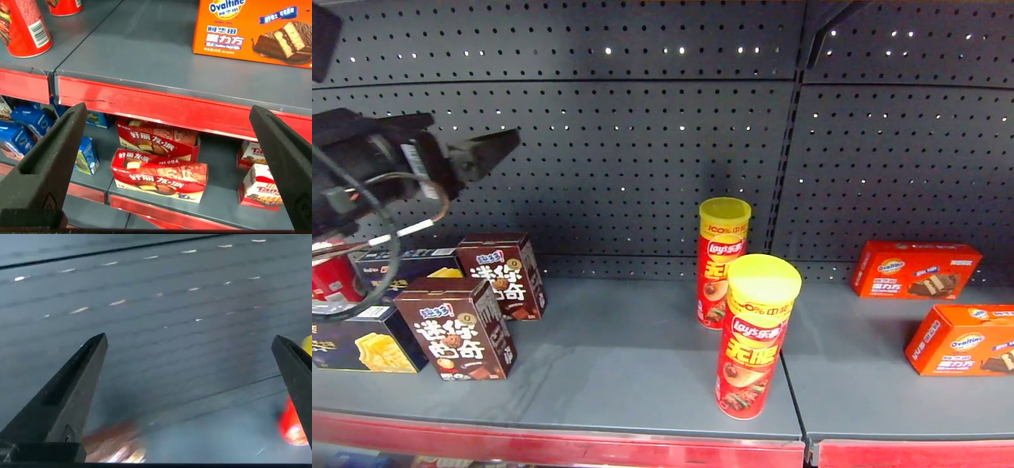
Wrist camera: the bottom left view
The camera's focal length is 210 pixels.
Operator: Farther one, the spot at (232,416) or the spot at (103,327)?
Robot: the spot at (232,416)
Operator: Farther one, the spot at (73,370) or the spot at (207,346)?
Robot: the spot at (207,346)
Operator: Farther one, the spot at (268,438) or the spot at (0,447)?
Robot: the spot at (268,438)
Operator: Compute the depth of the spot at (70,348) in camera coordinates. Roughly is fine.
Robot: 302 millimetres
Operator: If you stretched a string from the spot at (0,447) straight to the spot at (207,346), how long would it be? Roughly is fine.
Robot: 330 millimetres
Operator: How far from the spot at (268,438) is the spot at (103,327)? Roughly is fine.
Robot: 357 millimetres
